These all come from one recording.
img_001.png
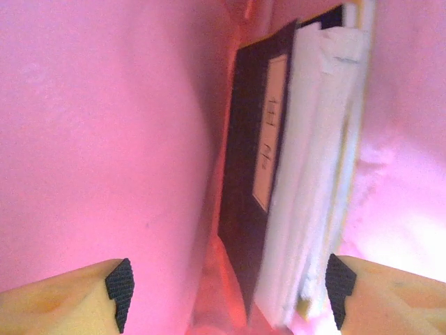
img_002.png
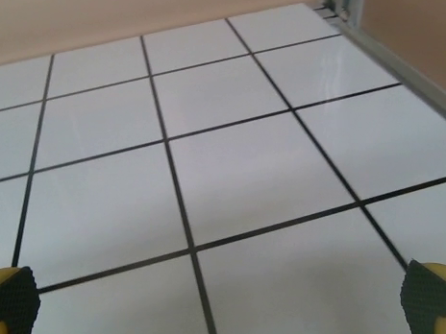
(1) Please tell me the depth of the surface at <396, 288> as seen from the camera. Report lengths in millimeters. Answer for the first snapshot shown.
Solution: about 68 millimeters
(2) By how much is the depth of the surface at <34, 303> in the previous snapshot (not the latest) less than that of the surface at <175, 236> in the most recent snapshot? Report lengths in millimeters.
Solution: 152 millimeters
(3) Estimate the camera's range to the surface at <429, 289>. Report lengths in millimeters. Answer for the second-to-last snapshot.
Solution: about 68 millimeters
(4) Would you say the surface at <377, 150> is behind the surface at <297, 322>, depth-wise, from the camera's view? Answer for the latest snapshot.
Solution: yes
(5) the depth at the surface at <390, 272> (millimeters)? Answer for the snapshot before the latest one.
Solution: about 75 millimeters
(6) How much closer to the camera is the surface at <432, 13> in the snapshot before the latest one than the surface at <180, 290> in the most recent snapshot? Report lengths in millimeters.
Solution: 58 millimeters
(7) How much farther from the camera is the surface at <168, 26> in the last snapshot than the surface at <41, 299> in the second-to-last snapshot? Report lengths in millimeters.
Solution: 388 millimeters
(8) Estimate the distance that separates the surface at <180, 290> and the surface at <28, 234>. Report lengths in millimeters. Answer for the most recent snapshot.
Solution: about 105 millimeters
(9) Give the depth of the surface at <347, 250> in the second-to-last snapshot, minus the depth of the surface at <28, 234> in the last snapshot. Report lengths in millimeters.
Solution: -52 millimeters
